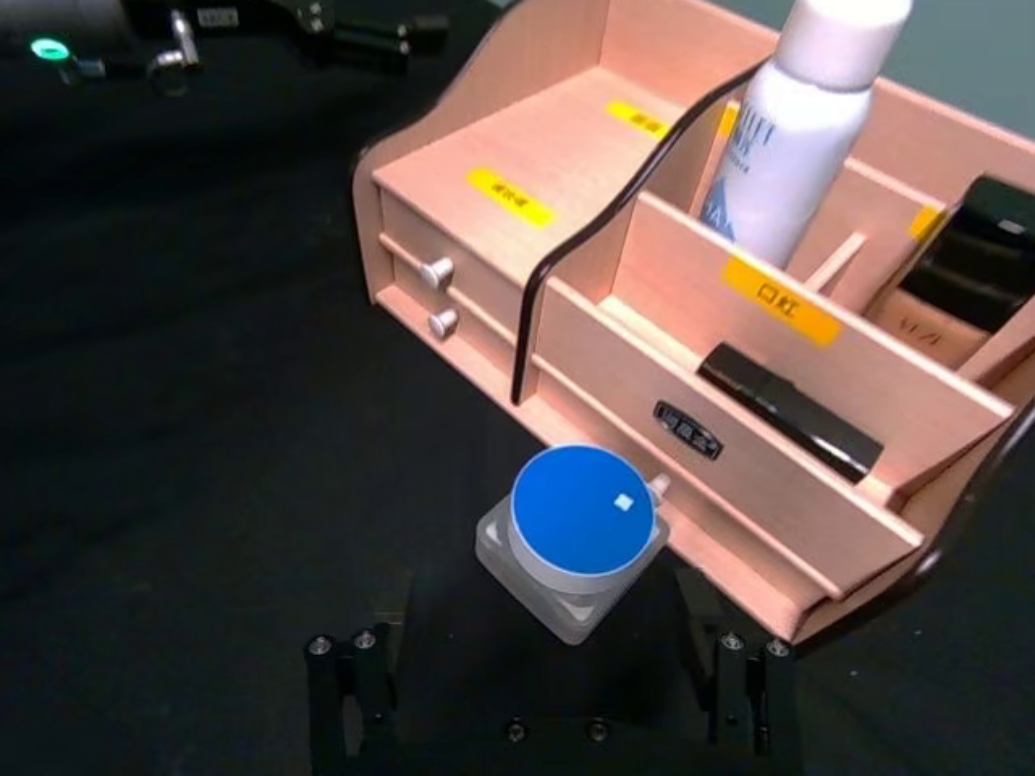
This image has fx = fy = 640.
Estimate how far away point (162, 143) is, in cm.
43.7
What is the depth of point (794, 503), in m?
0.225
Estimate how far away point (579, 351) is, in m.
0.267
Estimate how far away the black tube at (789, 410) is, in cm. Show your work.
True size: about 7.6 cm
Edges: (708, 356), (872, 466)
Size in pixels = sqrt((872 - 708)^2 + (466 - 356)^2) = 197 px
Depth = focal length * true size / size in pixels = 640 * 7.6 / 197 = 24.7 cm
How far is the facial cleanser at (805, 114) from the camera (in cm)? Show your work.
True size: about 4.2 cm
Edges: (748, 86), (854, 138)
Size in pixels = sqrt((854 - 748)^2 + (138 - 86)^2) = 118 px
Depth = focal length * true size / size in pixels = 640 * 4.2 / 118 = 22.8 cm
